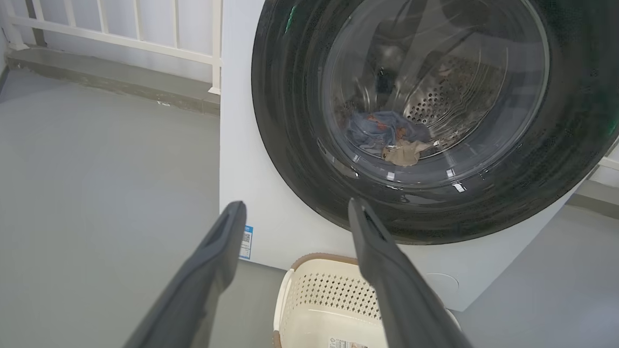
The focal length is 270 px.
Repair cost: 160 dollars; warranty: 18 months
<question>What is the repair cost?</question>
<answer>The repair cost is 160 dollars.</answer>
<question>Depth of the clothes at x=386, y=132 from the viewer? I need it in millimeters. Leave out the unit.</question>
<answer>498</answer>
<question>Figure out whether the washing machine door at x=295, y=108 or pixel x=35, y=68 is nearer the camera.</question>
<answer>washing machine door at x=295, y=108</answer>
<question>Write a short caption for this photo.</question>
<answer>A gripper reaches toward a front-loading washing machine with a few clothes inside and a basket below.</answer>
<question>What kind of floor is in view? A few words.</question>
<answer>A smooth grey floor</answer>
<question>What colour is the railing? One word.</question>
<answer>White</answer>
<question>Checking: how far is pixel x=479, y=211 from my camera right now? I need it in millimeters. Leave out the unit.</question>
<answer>388</answer>
